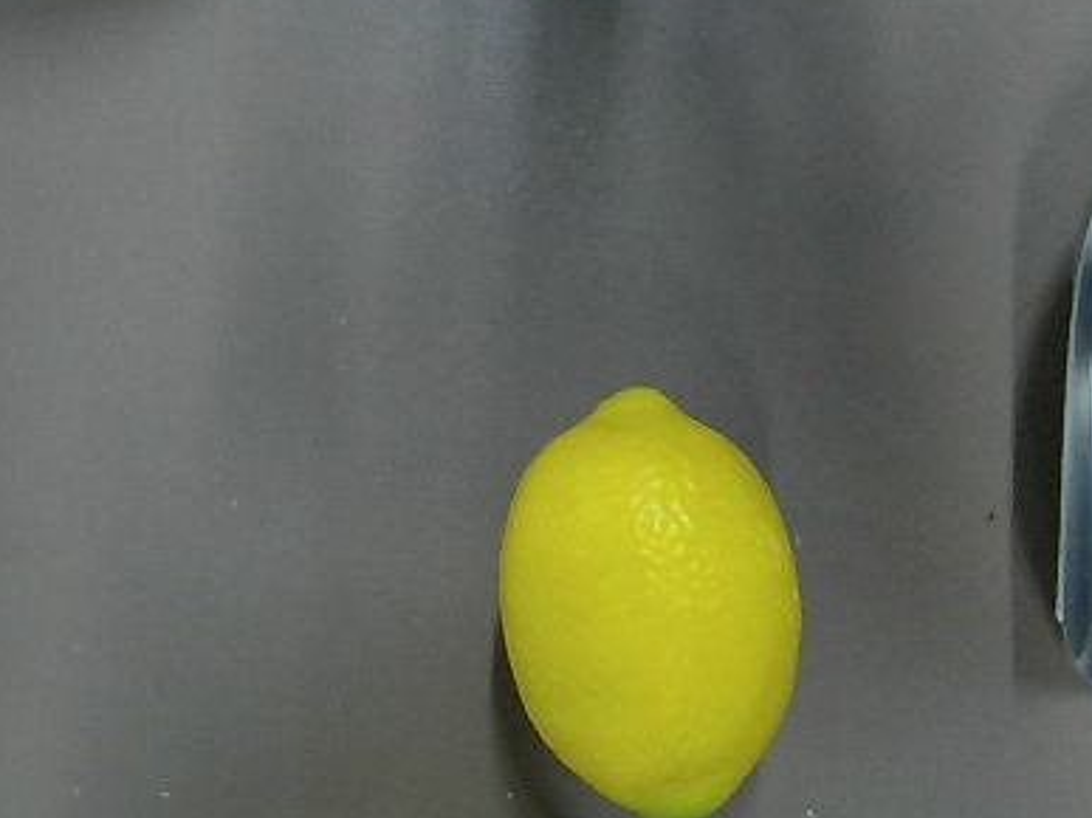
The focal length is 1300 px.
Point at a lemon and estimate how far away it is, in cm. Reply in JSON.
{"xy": [650, 565], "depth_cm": 26.2}
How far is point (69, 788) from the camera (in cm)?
32.8
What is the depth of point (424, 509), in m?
0.330
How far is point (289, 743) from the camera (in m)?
0.325
